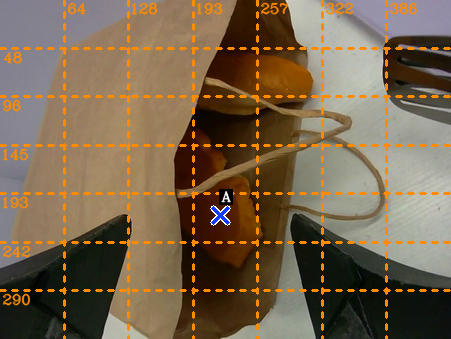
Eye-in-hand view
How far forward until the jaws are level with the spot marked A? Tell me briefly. Estimated 5.8 cm.
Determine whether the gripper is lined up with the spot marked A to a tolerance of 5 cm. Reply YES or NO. NO
